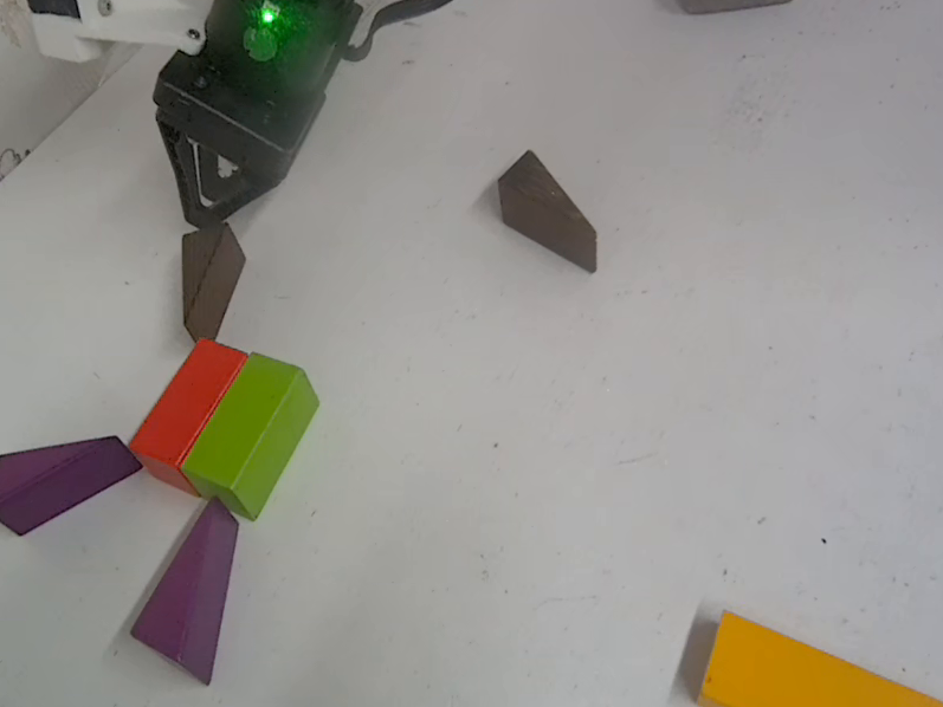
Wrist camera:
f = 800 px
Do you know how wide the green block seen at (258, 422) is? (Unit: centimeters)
I'd say 3.7 centimeters.
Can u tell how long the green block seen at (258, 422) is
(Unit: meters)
Around 0.063 meters, longest side.
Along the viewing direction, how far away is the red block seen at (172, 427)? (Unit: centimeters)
35.2 centimeters or so.
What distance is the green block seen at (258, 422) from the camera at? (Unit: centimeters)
The depth is 34.4 centimeters.
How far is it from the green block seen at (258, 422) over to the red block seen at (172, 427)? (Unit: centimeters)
Around 4.0 centimeters.
